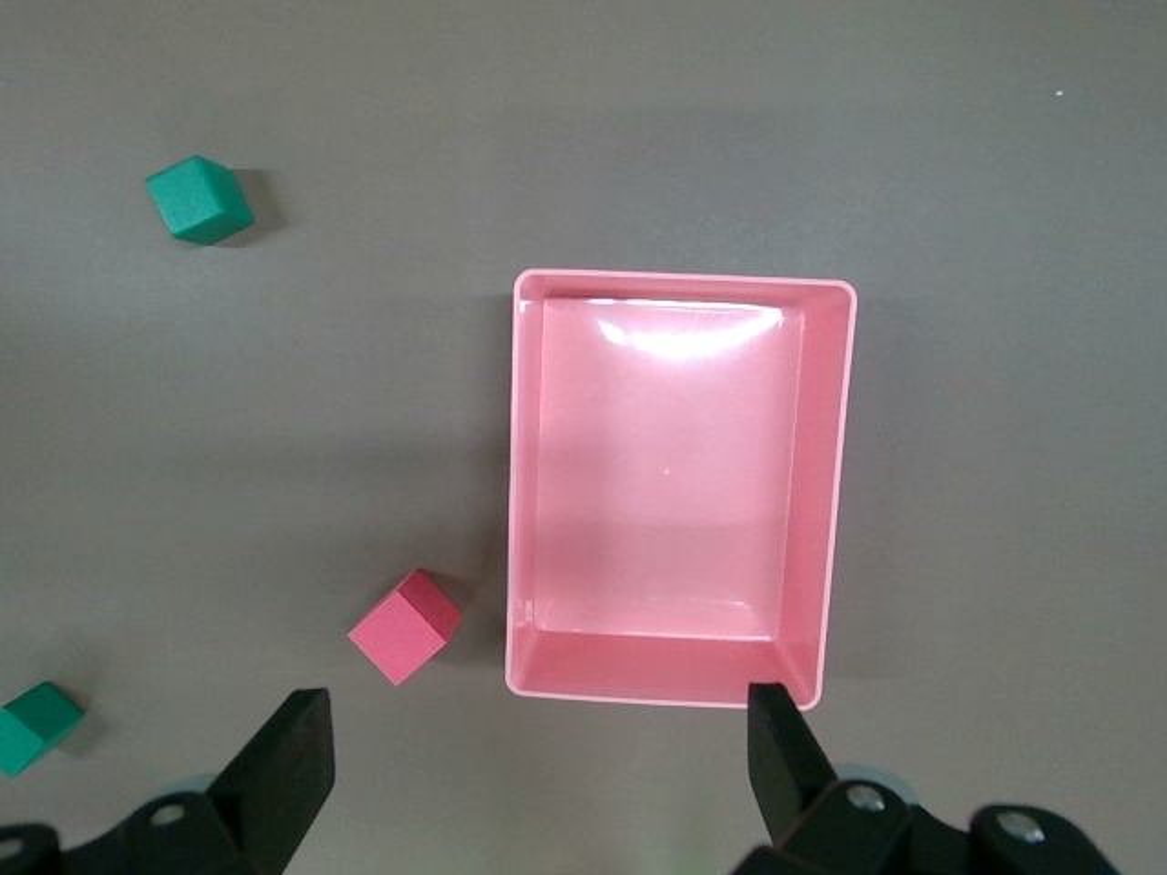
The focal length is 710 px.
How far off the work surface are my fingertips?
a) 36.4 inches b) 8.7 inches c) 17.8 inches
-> c) 17.8 inches
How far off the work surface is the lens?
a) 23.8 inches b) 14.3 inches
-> a) 23.8 inches
